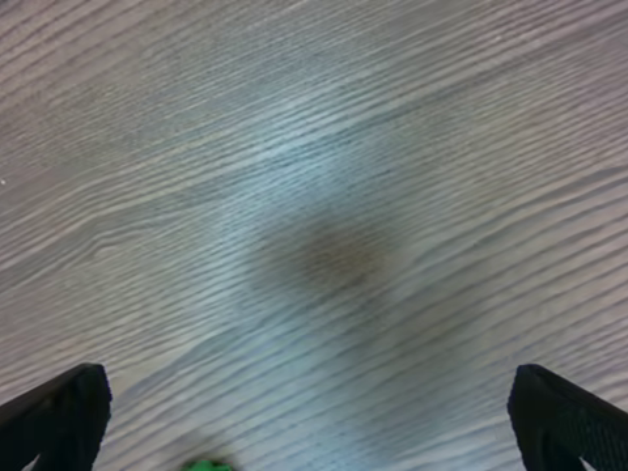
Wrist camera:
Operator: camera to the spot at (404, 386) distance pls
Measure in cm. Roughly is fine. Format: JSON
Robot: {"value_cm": 28}
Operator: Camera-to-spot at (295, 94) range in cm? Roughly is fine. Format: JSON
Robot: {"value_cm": 27}
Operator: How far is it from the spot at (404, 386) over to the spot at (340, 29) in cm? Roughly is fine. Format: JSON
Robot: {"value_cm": 23}
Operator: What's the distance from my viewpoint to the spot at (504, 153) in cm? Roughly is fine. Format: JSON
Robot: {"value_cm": 27}
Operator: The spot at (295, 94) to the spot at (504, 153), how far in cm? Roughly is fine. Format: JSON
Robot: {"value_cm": 14}
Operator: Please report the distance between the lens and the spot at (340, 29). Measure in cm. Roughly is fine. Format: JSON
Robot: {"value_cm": 27}
